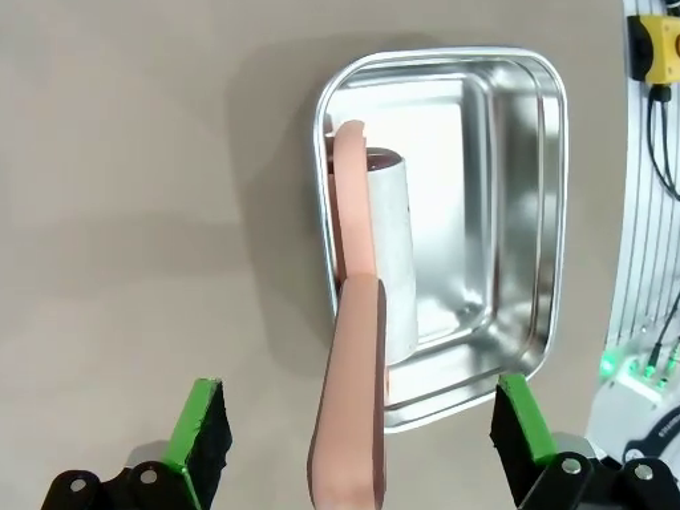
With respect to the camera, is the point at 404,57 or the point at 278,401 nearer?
the point at 404,57

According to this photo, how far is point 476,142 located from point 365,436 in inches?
7.66

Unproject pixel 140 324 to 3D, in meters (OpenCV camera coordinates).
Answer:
(-0.104, 0.036, 0.235)

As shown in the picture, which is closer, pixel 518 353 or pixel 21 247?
pixel 21 247

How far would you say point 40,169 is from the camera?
19.5 cm

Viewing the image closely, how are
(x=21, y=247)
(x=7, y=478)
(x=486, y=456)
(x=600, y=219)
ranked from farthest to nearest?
(x=486, y=456) > (x=600, y=219) > (x=7, y=478) > (x=21, y=247)

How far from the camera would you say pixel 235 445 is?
0.277 meters

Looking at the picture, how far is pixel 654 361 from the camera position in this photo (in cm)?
57.8

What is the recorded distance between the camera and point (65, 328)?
0.222 m

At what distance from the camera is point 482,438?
0.349 metres

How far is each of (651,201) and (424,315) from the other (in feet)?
1.461

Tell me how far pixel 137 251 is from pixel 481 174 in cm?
19.0

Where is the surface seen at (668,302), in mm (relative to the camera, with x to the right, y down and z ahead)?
(508, 74, 625)

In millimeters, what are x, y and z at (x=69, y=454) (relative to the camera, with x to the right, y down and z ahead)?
(-164, 120, 243)

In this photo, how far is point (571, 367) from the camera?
1.171ft

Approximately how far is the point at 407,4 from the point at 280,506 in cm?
32.5

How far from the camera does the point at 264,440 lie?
28.3cm

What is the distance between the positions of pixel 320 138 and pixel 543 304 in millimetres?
161

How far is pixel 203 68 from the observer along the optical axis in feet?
0.676

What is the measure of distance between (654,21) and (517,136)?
34.7 cm

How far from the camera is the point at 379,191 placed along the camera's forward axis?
0.202 metres

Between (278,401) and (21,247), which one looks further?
(278,401)

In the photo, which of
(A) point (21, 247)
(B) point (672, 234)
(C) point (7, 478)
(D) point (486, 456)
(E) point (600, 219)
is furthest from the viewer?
(B) point (672, 234)
